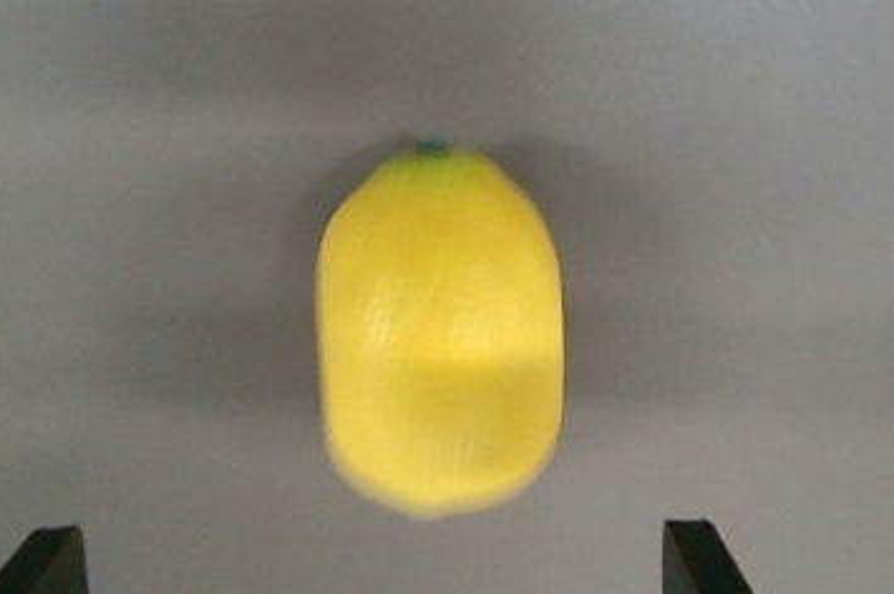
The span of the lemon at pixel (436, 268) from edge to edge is 55 mm.
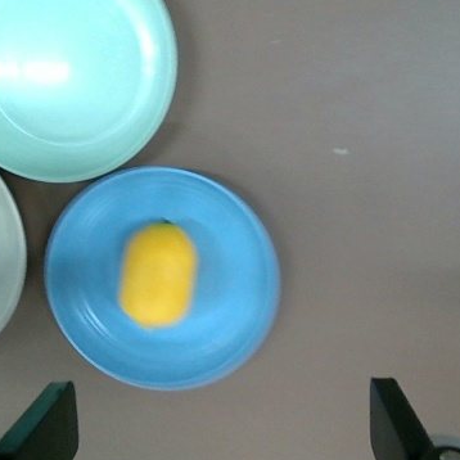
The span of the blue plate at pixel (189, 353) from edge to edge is 200 mm.
